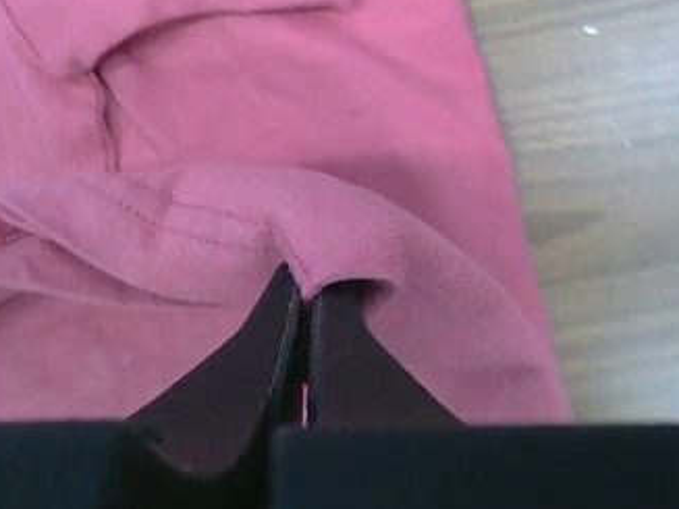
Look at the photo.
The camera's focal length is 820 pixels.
**Question:** Let me know the depth of the spot at (289, 121). In m, please. A rough figure will do. Reply in plain English.
**Answer:** Relative to the camera, the spot at (289, 121) sits at a depth of 0.25 m.

**Question:** When you look at this photo, can you tell me which of the two, the spot at (391, 389) or the spot at (518, 171), is positioned farther away from the camera that took it? Reply in plain English.
**Answer:** Between the spot at (391, 389) and the spot at (518, 171), the more distant from the lens is the spot at (518, 171).

**Question:** The spot at (11, 48) vs the spot at (36, 491), which is nearer the lens? Reply in plain English.
**Answer:** Of the two, the spot at (11, 48) and the spot at (36, 491), the one nearest the camera is the spot at (36, 491).

**Question:** From the camera, how far is the spot at (59, 138)? In m, please. A rough figure will do. Reply in plain English.
**Answer:** The spot at (59, 138) appears at a camera distance of 0.26 m.

**Question:** Give me the range from the camera to the spot at (123, 204). In m, please. A rough figure will do. Reply in plain English.
**Answer:** From where the picture was taken, the spot at (123, 204) is about 0.17 m away.

